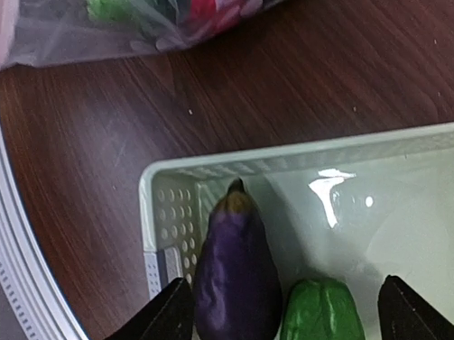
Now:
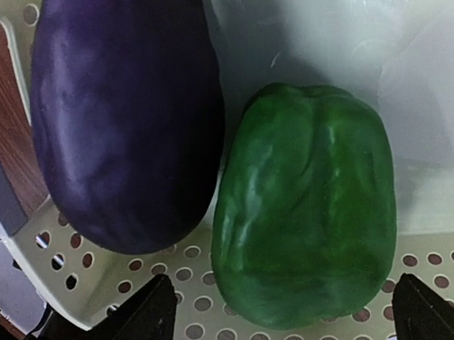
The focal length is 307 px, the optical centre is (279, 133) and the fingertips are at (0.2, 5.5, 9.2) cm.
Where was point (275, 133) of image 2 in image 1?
[305, 297]
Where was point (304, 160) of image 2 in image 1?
[318, 306]
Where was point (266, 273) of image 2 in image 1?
out of view
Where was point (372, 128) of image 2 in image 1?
[345, 291]
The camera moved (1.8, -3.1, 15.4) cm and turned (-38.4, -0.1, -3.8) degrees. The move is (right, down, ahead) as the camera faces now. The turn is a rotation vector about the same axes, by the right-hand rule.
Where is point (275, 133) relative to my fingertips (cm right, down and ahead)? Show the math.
Match in image 1: (305, 297)
Lens distortion: too large to triangulate
Depth ≈ 8.4 cm
Right of the camera = (x - centre x) · depth / focal length = (275 - 279) · 8.4 / 307 = -0.1 cm
Down from the camera = (y - centre y) · depth / focal length = (133 - 133) · 8.4 / 307 = 0.0 cm
From the fingertips = (right, down, depth) - fingertips = (-0.1, 0.0, 8.4) - (0.2, 5.5, 9.2) = (-0.3, -5.5, -0.8) cm
Is that point where the fingertips would close? no
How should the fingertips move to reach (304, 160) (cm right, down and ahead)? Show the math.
Match in image 1: (318, 306)
Lens distortion: too large to triangulate
Depth ≈ 8.3 cm
Right of the camera = (x - centre x) · depth / focal length = (304 - 279) · 8.3 / 307 = 0.7 cm
Down from the camera = (y - centre y) · depth / focal length = (160 - 133) · 8.3 / 307 = 0.7 cm
From the fingertips = (right, down, depth) - fingertips = (0.7, 0.7, 8.3) - (0.2, 5.5, 9.2) = (0.5, -4.8, -0.9) cm
Is that point where the fingertips would close? no
